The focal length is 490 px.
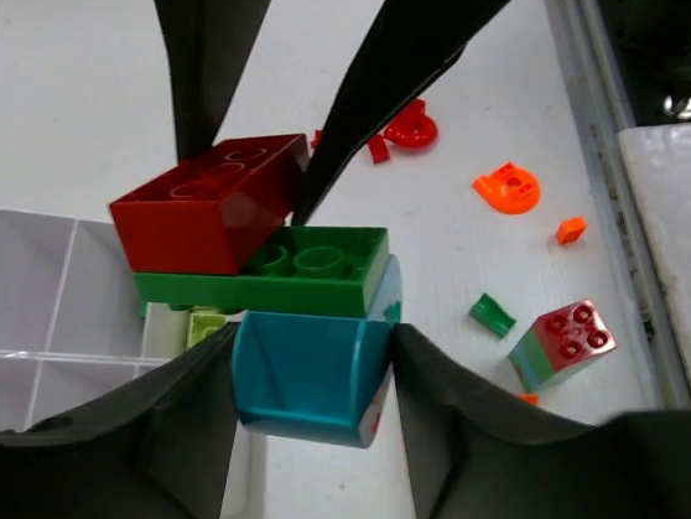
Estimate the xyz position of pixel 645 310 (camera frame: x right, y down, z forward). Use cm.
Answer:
(22.6, 3.8, 36.6)

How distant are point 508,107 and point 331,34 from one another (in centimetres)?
20.6

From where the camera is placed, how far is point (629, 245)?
0.39 meters

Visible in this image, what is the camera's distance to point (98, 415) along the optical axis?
7.7 cm

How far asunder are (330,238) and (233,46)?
60 millimetres

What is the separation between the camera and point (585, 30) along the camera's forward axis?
48.8 cm

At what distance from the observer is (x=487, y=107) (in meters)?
0.46

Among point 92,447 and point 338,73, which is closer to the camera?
point 92,447

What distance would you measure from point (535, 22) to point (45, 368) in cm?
52.7

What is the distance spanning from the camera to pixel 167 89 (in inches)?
20.54

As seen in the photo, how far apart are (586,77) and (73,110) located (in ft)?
1.73

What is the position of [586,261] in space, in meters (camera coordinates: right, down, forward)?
(0.191, 0.002, 0.387)

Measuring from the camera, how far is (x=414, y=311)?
385mm

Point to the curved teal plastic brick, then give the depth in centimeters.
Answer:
(306, 392), 11.5 centimeters

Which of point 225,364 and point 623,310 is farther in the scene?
point 623,310

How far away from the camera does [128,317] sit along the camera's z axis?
1.213 feet

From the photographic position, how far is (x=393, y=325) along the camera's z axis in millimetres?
140

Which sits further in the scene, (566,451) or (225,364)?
(225,364)
